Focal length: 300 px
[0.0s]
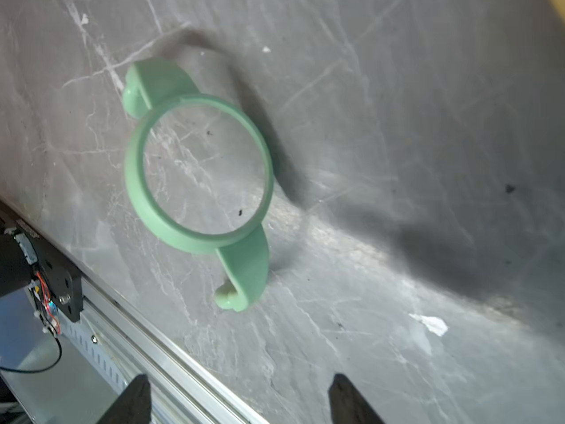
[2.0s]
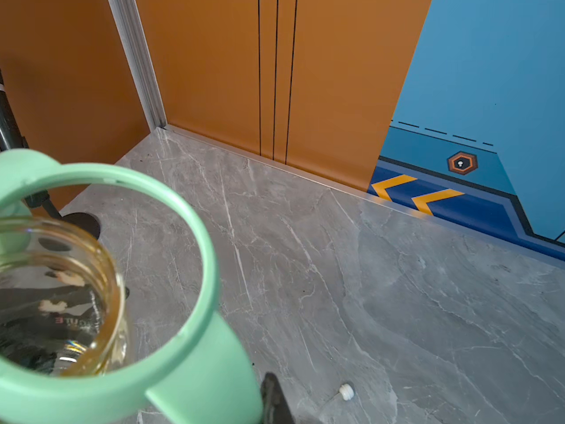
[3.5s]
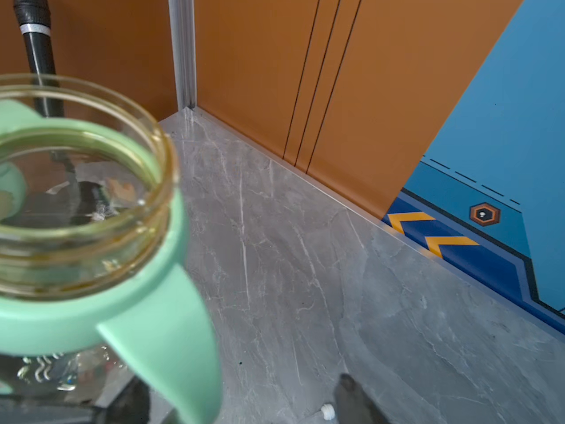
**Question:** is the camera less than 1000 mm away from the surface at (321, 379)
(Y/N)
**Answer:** Y.

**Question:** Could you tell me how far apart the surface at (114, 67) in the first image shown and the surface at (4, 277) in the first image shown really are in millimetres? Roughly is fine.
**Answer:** 259 mm.

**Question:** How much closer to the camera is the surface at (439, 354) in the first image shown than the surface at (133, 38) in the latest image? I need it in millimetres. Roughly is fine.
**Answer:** 509 mm.

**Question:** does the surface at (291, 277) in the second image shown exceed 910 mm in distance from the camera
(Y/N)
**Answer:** N.

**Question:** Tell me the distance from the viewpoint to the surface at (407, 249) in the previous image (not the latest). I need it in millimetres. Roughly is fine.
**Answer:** 601 mm.

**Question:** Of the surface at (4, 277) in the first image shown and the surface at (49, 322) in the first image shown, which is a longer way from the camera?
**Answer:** The surface at (49, 322) in the first image shown.

